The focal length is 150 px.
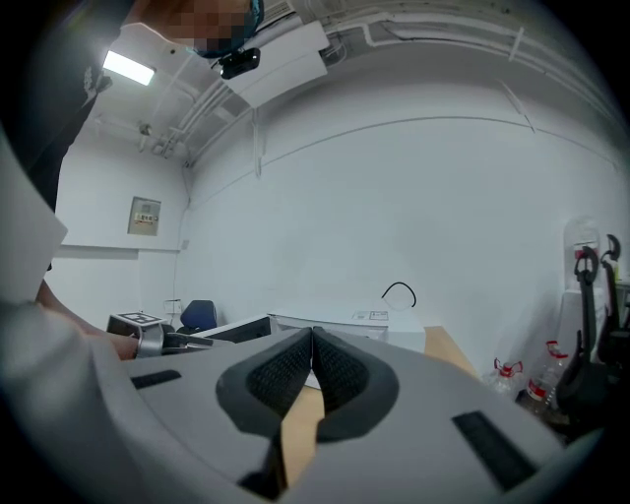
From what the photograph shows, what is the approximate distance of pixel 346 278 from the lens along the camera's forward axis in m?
0.87

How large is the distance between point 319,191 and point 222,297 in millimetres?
1369

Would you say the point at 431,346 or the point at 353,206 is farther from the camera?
the point at 353,206

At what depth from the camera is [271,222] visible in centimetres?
113.1

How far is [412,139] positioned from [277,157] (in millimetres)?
1077

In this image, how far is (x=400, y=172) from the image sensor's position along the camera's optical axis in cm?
77.3

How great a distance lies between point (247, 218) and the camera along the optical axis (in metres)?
1.25

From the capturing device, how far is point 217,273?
140.6 cm

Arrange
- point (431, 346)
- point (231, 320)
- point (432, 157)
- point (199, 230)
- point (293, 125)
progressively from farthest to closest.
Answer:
point (199, 230) > point (231, 320) > point (293, 125) > point (432, 157) > point (431, 346)

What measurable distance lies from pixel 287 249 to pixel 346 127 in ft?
3.40

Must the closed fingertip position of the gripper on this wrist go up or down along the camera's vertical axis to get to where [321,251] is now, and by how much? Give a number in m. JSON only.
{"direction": "up", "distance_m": 0.060}

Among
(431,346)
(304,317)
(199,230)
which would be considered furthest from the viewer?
(199,230)

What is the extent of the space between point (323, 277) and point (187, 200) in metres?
2.51

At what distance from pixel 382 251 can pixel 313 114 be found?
1.32m

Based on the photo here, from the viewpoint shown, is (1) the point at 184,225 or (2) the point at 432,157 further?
(1) the point at 184,225

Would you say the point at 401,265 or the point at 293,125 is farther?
the point at 293,125

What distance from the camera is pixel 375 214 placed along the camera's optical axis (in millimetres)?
826

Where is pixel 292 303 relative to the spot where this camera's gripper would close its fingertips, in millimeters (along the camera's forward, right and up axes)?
(907, -150, -308)

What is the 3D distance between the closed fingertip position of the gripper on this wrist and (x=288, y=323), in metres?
0.34

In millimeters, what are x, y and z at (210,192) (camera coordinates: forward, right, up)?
(1595, -1340, 770)

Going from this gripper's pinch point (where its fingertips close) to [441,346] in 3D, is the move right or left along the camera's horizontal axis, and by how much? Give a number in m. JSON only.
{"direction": "right", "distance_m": 0.552}

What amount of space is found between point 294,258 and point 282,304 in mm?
360

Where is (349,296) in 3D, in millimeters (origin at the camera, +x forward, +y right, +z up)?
(858, 208, -265)

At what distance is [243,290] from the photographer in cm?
122.4

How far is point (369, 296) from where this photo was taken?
2.659ft

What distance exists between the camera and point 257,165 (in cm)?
122.8

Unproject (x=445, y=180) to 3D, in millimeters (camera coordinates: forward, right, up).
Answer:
(657, 765, 424)
